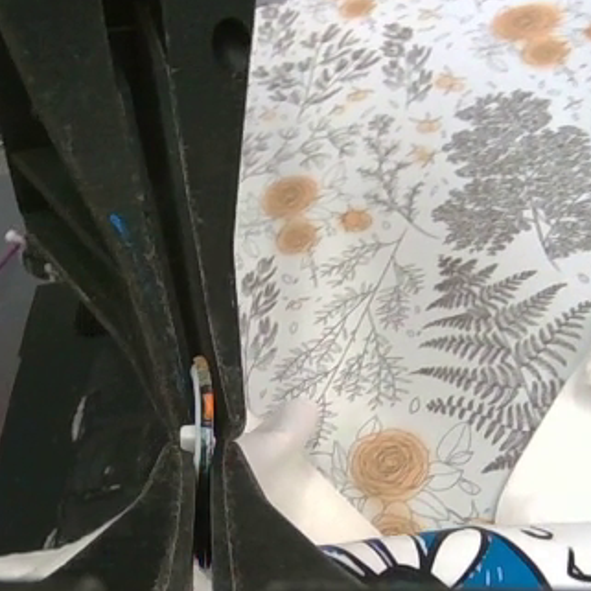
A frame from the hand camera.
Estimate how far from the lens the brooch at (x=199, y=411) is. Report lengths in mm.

149

